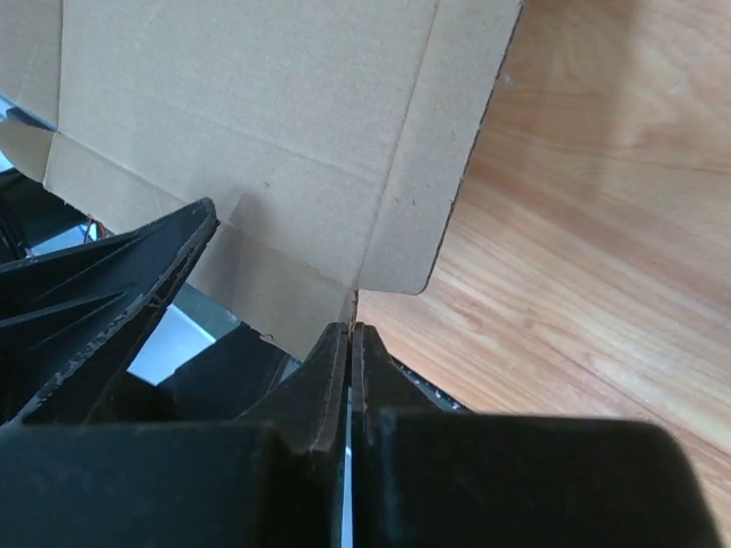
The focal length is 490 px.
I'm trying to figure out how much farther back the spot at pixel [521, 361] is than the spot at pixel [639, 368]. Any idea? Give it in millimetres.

34 mm

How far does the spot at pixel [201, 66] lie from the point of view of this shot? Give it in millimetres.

174 mm

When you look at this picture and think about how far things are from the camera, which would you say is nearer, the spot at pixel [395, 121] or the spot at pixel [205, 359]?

the spot at pixel [395, 121]

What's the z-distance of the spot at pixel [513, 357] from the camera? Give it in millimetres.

214 mm

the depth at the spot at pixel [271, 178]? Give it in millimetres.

167 mm

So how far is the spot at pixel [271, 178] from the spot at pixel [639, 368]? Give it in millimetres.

147 mm

